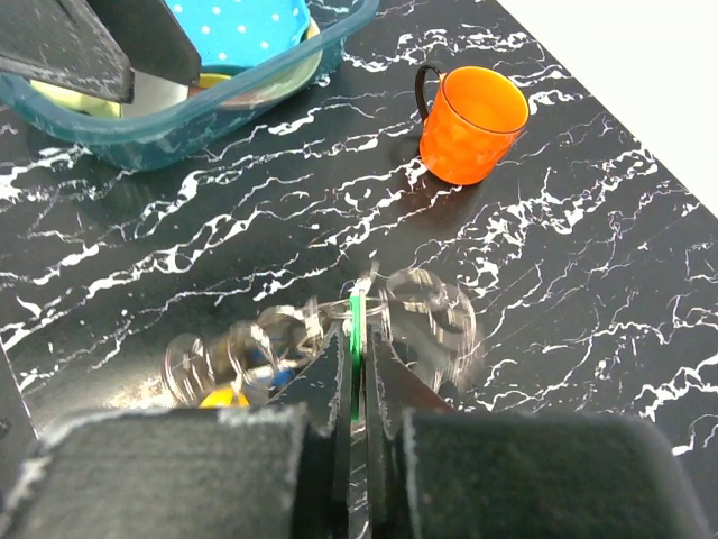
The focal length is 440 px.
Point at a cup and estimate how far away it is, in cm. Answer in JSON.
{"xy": [469, 126], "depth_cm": 39.4}
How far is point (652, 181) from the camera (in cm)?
53.5
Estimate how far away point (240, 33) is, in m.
0.45
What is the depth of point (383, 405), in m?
0.08
